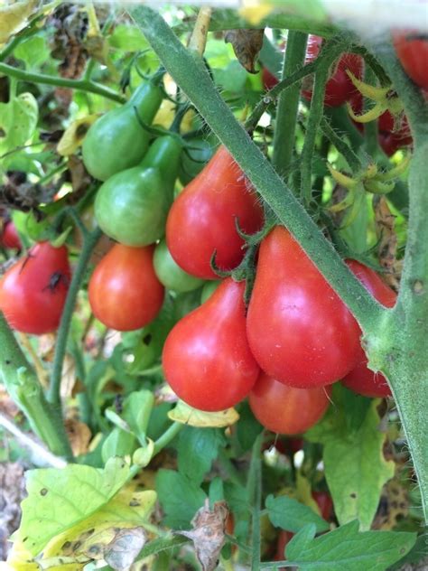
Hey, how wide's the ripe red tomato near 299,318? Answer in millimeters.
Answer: It's about 30 mm across.
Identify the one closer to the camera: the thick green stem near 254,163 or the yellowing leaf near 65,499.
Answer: That's the thick green stem.
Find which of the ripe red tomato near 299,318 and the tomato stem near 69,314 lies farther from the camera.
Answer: the tomato stem
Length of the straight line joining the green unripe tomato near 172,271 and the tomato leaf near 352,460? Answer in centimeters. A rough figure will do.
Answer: That's roughly 10 cm.
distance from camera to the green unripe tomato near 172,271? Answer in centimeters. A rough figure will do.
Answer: Roughly 37 cm.
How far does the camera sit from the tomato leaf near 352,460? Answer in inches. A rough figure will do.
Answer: Looks like 15 in.
